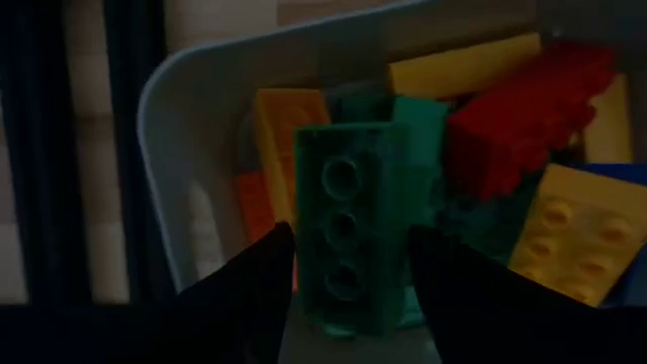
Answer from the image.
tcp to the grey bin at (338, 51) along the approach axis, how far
About 3.3 centimetres.

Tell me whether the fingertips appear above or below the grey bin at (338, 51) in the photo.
In the photo, the fingertips are below the grey bin at (338, 51).

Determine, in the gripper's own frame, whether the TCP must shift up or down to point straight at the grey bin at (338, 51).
You'd move up.

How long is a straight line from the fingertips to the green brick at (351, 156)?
Distance is 3.2 centimetres.

